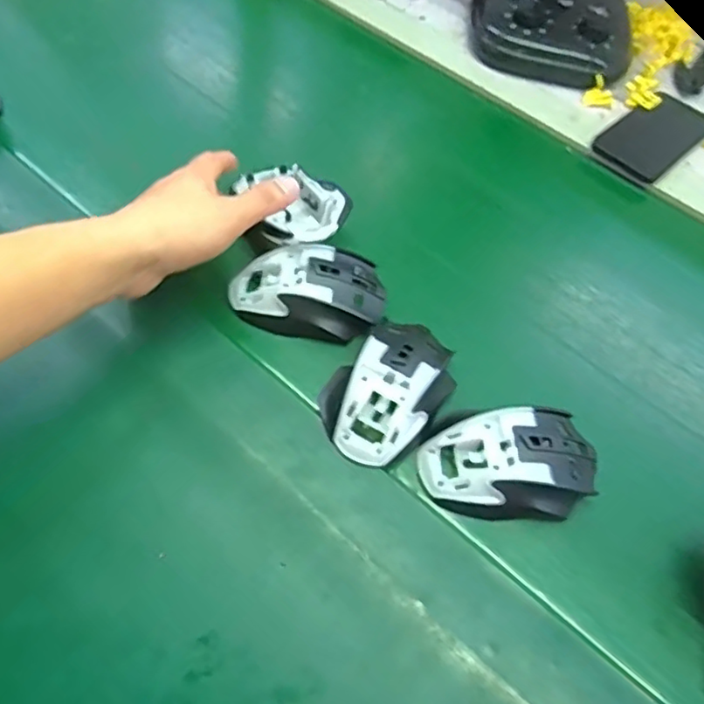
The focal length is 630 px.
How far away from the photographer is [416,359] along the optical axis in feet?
1.425

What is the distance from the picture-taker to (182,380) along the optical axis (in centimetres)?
43.6

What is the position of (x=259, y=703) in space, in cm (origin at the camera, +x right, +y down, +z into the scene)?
(-5.0, 19.0, 34.4)

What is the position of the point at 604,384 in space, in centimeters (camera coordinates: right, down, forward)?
(19.2, 2.5, 48.1)

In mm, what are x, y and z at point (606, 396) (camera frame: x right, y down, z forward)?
(192, 34, 478)

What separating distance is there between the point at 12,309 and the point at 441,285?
0.524m

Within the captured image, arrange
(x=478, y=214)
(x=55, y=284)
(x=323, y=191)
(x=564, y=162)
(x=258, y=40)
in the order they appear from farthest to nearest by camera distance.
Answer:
(x=258, y=40) → (x=478, y=214) → (x=564, y=162) → (x=323, y=191) → (x=55, y=284)

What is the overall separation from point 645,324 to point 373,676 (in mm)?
346

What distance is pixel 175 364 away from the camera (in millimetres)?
440

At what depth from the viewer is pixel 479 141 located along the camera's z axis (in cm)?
71.6

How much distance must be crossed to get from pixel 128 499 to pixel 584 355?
0.351m

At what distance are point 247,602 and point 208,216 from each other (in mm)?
243

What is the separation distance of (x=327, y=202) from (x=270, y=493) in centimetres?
23.6

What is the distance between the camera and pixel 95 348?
1.434 ft

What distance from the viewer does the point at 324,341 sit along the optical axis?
481 mm

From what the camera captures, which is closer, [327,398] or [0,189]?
[327,398]

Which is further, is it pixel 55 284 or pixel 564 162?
pixel 564 162

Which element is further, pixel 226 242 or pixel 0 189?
pixel 0 189

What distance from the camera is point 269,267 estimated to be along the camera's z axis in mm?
477

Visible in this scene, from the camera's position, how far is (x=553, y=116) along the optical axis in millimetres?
639

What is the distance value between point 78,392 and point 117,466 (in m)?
0.061

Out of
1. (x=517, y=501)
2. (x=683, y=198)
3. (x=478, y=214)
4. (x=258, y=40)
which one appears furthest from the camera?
(x=258, y=40)

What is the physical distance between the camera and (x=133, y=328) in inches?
17.52
